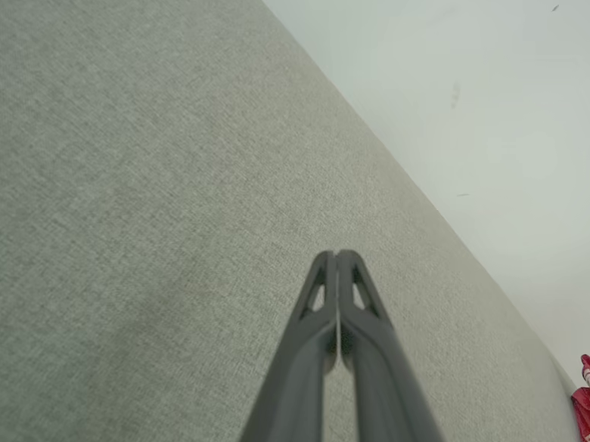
foreground pick, the point at [174, 307] vs the point at [217, 80] = The point at [174, 307].
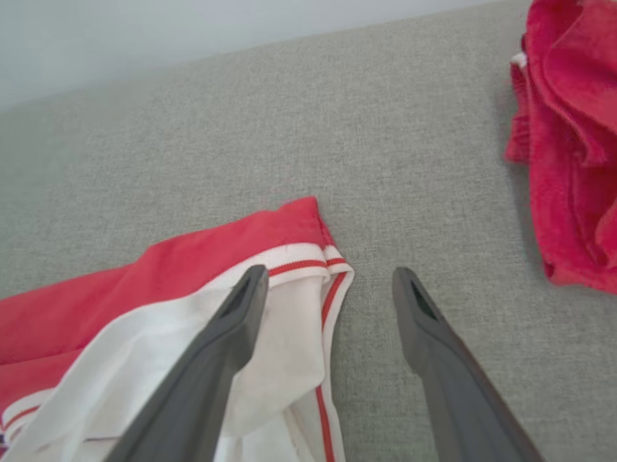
foreground pick, the point at [278, 63] vs the point at [39, 61] = The point at [278, 63].
